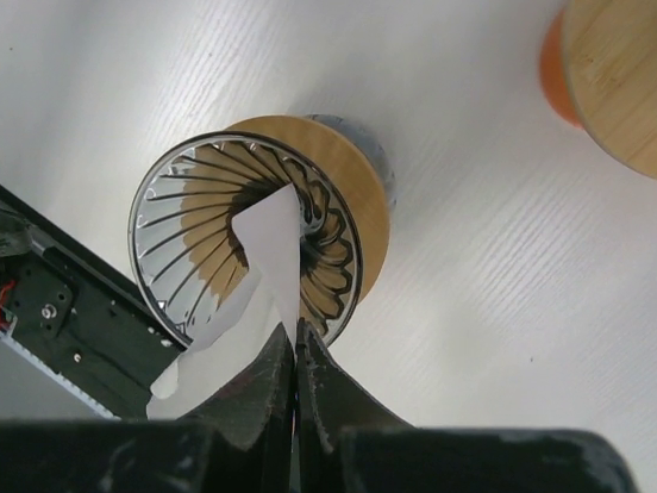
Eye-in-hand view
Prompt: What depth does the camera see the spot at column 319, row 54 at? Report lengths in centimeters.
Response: 32.7 centimeters

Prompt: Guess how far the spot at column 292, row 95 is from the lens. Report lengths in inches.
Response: 13.3 inches

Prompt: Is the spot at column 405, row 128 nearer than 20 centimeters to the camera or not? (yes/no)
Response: no

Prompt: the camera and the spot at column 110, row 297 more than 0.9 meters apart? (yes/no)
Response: no

